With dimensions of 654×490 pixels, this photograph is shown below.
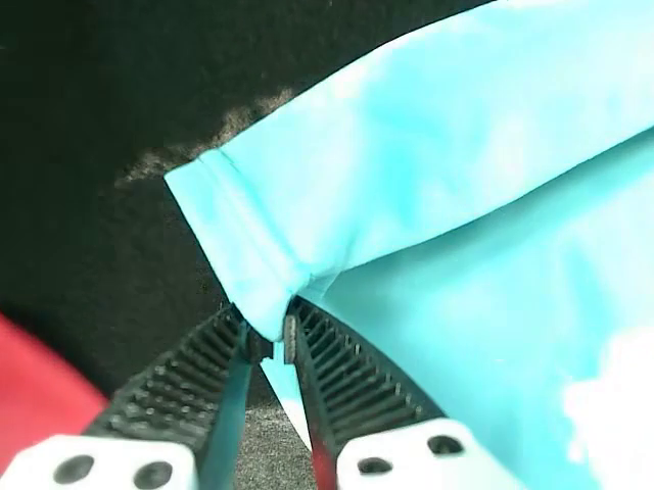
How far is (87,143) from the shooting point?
0.605ft

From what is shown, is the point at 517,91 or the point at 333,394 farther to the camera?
the point at 517,91

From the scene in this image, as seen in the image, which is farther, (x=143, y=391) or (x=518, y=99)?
(x=518, y=99)

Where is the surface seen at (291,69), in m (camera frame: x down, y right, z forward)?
(-0.062, -0.009, 0.171)

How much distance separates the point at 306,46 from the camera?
16.9 cm

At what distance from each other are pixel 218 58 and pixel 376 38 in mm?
58

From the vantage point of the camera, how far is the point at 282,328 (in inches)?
4.90

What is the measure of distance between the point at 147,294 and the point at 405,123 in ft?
0.417

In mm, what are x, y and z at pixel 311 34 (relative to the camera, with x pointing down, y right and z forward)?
(-73, -2, 167)

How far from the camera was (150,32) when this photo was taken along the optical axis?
0.564 ft

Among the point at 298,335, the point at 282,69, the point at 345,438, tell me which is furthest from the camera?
the point at 282,69

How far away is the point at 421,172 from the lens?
144 mm

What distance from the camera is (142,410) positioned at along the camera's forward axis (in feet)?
0.285

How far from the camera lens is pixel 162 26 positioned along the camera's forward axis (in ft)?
0.561

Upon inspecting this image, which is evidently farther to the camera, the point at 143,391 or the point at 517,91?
the point at 517,91

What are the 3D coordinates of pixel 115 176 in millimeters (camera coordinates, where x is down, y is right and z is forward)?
(-25, -80, 187)

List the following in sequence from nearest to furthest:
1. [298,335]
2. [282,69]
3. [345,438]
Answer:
1. [345,438]
2. [298,335]
3. [282,69]

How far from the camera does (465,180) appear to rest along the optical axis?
0.473ft

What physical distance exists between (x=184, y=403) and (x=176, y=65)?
13.1cm

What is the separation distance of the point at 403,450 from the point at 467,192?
0.090 meters

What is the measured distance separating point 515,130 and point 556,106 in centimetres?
1.4

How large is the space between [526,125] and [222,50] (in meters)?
0.109

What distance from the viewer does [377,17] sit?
6.47 inches
